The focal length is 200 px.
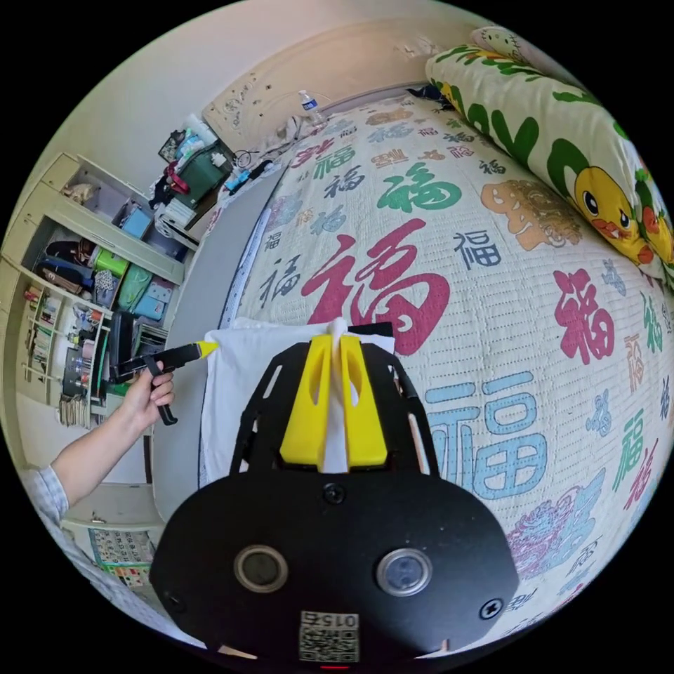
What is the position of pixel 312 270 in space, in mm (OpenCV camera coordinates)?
(-53, -141, 365)

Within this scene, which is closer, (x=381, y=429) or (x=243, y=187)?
(x=381, y=429)

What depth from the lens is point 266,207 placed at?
0.58m

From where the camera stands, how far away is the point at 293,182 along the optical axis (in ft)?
1.86

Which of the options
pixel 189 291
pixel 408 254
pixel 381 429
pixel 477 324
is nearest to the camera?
pixel 381 429

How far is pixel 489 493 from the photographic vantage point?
15.2cm

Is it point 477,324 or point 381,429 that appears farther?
point 477,324

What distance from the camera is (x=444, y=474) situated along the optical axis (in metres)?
0.19

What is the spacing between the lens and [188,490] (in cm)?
37.2

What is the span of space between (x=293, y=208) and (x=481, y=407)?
64.1 centimetres

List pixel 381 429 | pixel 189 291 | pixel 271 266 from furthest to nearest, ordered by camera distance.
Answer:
pixel 189 291, pixel 271 266, pixel 381 429

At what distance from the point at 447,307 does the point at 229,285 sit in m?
0.56

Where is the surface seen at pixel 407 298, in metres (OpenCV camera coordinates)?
(0.095, -0.063, 0.264)

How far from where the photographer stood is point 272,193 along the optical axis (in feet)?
1.99

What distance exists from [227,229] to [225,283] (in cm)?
39.0

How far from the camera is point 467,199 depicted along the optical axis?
0.26 m

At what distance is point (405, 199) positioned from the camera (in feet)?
1.05

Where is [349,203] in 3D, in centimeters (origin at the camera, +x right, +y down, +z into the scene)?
(2.2, -31.5, 38.5)

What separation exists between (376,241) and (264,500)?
0.36 meters

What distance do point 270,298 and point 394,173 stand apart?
40.8 cm

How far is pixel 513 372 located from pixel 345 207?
44.2 centimetres

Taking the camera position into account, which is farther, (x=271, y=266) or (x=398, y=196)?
(x=271, y=266)

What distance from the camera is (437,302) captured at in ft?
0.81
